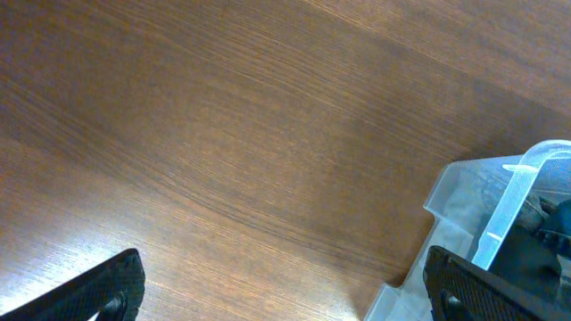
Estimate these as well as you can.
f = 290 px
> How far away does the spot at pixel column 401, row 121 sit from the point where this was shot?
Its depth is about 34.8cm.
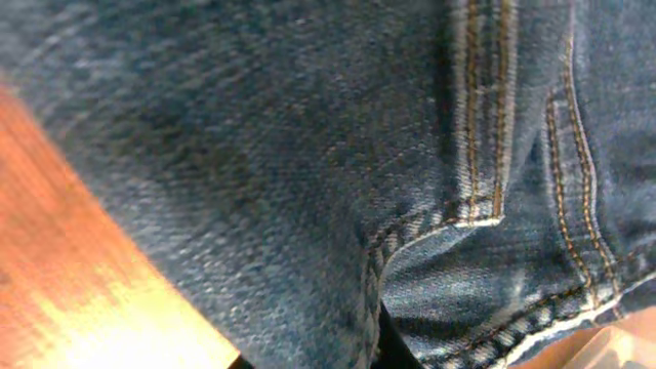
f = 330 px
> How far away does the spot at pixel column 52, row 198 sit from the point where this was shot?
Its depth is about 8.4cm.
